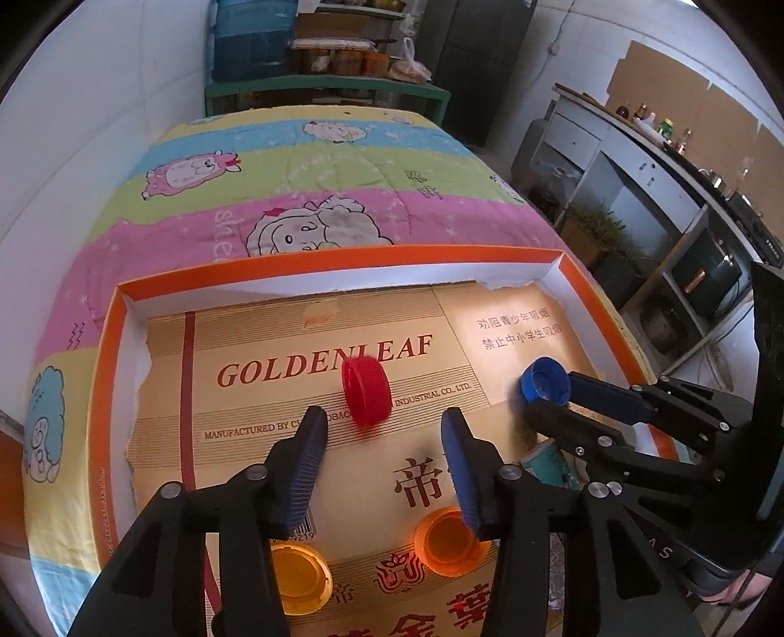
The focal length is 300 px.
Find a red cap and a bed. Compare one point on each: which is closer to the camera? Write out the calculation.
Red cap: at (366, 390), depth ~ 11.5 cm
Bed: at (319, 161), depth ~ 27.7 cm
Comparison: 11.5 < 27.7
Closer to the camera: red cap
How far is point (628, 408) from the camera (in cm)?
12.2
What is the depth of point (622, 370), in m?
0.163
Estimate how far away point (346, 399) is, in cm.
12.6
